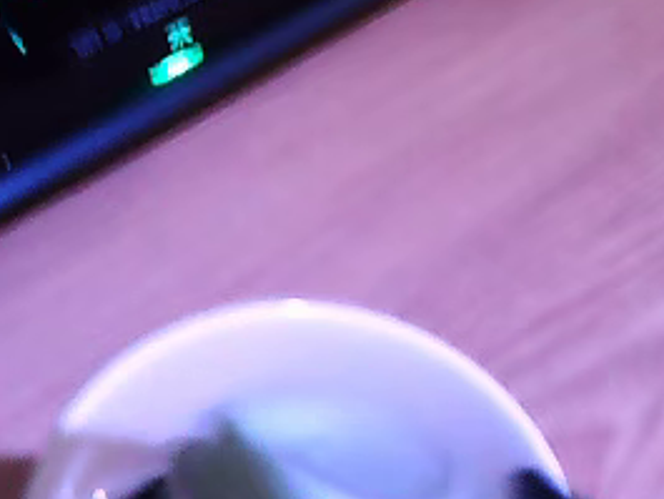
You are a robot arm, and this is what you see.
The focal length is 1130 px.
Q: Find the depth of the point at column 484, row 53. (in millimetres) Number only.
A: 330
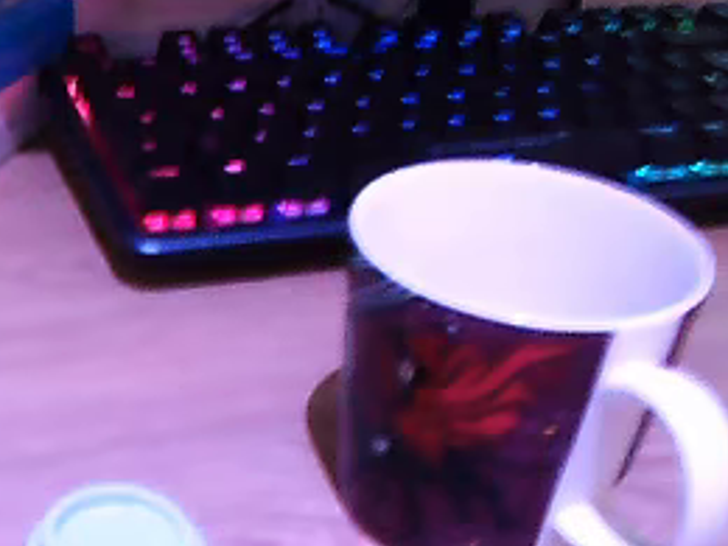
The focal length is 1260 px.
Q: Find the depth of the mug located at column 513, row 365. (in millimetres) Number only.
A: 262
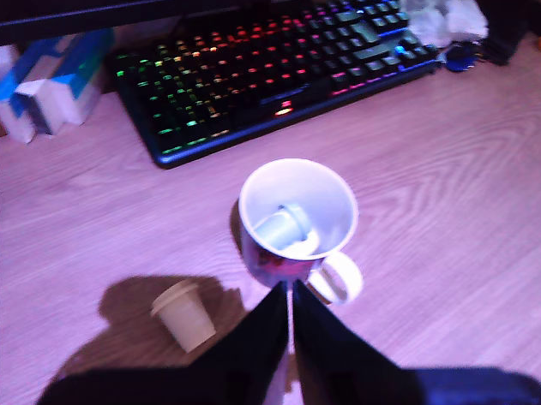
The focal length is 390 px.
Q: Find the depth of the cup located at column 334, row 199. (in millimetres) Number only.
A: 292
